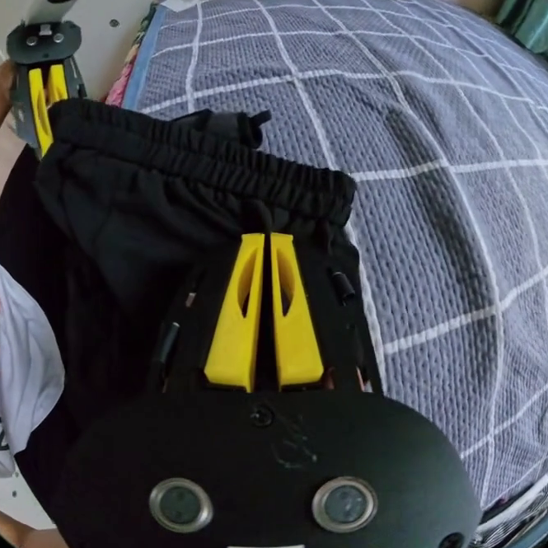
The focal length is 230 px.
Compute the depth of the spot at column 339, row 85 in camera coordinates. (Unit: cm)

About 25 centimeters.

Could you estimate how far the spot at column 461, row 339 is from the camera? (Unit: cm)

20 centimeters, roughly.

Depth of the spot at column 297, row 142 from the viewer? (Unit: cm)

Approximately 24 centimeters.

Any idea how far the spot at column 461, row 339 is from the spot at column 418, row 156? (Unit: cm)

Roughly 22 centimeters in a straight line.

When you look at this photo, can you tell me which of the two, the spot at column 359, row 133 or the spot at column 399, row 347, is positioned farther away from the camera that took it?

The spot at column 359, row 133 is further.

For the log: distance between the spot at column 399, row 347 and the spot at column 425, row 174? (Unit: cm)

Just about 20 centimeters.

